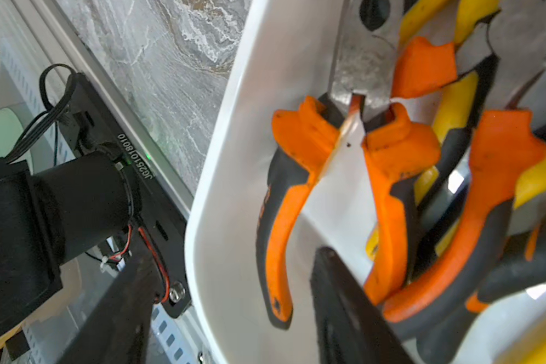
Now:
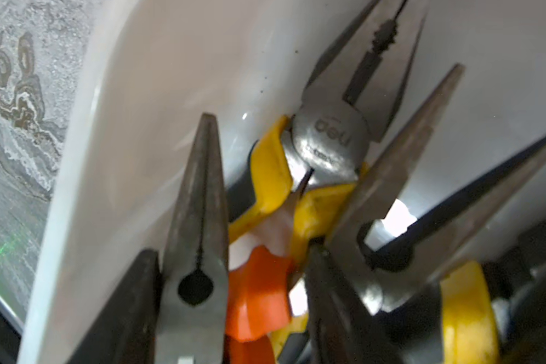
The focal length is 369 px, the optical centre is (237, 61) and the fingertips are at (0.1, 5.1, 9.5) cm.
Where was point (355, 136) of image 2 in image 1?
out of view
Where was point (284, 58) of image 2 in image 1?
out of view
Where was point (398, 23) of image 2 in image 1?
out of view
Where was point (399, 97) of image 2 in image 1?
out of view
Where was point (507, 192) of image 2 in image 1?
out of view
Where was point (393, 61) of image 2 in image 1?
out of view
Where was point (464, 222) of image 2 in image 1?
out of view
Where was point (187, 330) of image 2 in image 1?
[363, 58]
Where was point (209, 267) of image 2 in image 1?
out of view
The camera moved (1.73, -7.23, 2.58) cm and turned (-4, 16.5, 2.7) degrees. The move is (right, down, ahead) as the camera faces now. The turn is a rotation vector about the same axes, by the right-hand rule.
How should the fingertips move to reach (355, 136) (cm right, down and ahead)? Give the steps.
Same point in image 1: out of view, so can't triangulate
Estimated depth ≈ 9.3 cm
Right of the camera = (x − centre x) × depth ÷ focal length = (355 − 237) × 9.3 ÷ 369 = 3.0 cm
Down from the camera = (y − centre y) × depth ÷ focal length = (136 − 61) × 9.3 ÷ 369 = 1.9 cm
From the fingertips = (right, down, depth) − fingertips = (3.0, 1.9, 9.3) − (0.1, 5.1, 9.5) = (2.9, -3.2, -0.2) cm
Would closing now pinch that exact spot? no
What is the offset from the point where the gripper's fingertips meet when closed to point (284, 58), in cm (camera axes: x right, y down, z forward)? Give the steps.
Same point in image 1: out of view, so can't triangulate
Estimated depth ≈ 11.6 cm
Right of the camera = (x − centre x) × depth ÷ focal length = (284 − 237) × 11.6 ÷ 369 = 1.5 cm
Down from the camera = (y − centre y) × depth ÷ focal length = (58 − 61) × 11.6 ÷ 369 = -0.1 cm
From the fingertips = (right, down, depth) − fingertips = (1.5, -0.1, 11.6) − (0.1, 5.1, 9.5) = (1.4, -5.2, 2.1) cm
Would closing now pinch that exact spot? no
